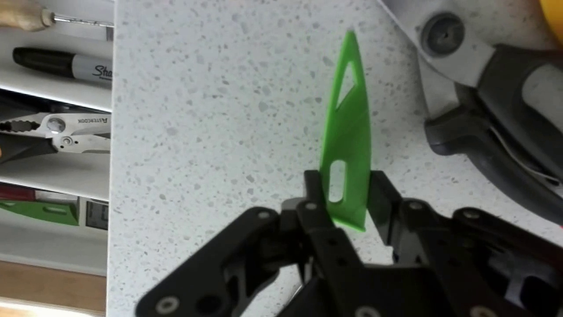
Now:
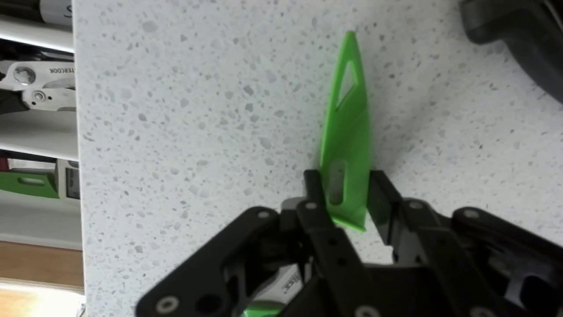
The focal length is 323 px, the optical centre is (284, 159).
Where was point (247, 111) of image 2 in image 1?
[249, 194]
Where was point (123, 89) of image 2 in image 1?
[148, 176]
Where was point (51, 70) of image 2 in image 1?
[79, 120]
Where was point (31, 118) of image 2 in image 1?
[59, 159]
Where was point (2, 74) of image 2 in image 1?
[37, 124]
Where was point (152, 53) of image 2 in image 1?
[173, 150]
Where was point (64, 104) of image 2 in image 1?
[89, 147]
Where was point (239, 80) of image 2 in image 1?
[242, 171]
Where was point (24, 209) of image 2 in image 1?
[47, 234]
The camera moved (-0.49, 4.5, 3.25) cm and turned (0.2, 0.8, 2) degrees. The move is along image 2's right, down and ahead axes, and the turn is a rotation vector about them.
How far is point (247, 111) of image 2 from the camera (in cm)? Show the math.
Match in image 1: (249, 194)
Lens distortion: small
Without the rotation = (249, 194) rotated by (-0.2, -0.8, -2) degrees = (246, 196)
Shift in y = 196 - 111 = 85 px
Pixels from centre = 196 - 159 = 37 px
Depth = (focal length · move down - pixels from centre · move ahead) / shift = (323 · 4.5 - 37 · 3.25) / 85 = (1453.5 - 120.25) / 85 = 1333.25 / 85 = 15.7 cm
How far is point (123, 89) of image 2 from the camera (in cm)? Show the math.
Match in image 1: (148, 176)
Lens distortion: small
Without the rotation = (148, 176) rotated by (-0.2, -0.8, -2) degrees = (143, 182)
Shift in y = 182 - 89 = 93 px
Pixels from centre = 182 - 159 = 23 px
Depth = (focal length · move down - pixels from centre · move ahead) / shift = (323 · 4.5 - 23 · 3.25) / 93 = (1453.5 - 74.75) / 93 = 1378.75 / 93 = 14.8 cm
